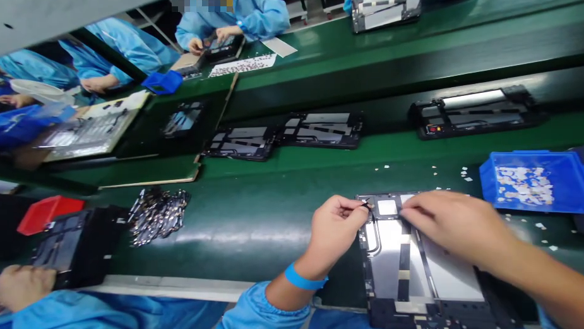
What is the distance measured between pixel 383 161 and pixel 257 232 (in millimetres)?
377

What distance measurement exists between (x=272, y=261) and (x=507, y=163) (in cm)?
56.2

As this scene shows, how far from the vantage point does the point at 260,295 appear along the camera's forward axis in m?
0.279

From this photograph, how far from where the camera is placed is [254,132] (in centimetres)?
68.0

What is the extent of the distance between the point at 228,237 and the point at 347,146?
42.3 cm

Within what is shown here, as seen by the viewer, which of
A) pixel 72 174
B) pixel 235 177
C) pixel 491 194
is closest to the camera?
pixel 491 194

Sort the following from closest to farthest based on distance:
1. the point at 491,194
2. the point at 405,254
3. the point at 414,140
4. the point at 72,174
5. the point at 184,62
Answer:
the point at 405,254 < the point at 491,194 < the point at 414,140 < the point at 72,174 < the point at 184,62

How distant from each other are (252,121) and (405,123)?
469 mm

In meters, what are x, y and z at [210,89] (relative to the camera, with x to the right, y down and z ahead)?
(-0.324, -0.402, 0.951)

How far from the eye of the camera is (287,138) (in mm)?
605

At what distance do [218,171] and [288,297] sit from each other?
1.610 ft

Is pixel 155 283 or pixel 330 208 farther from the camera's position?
pixel 155 283

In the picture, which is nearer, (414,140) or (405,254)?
(405,254)

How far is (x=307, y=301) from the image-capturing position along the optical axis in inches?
10.90

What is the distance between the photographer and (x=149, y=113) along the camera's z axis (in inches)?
40.03

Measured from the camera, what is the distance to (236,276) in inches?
16.98

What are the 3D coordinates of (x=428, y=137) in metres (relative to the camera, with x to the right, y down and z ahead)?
(0.330, -0.087, 0.456)

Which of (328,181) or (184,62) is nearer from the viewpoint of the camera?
(328,181)

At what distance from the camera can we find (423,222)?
218mm

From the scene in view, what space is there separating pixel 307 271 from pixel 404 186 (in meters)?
0.305

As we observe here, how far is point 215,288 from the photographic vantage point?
437 mm

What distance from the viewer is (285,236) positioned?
0.435 meters

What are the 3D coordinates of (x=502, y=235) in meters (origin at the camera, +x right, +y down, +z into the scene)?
(0.211, 0.093, 0.162)
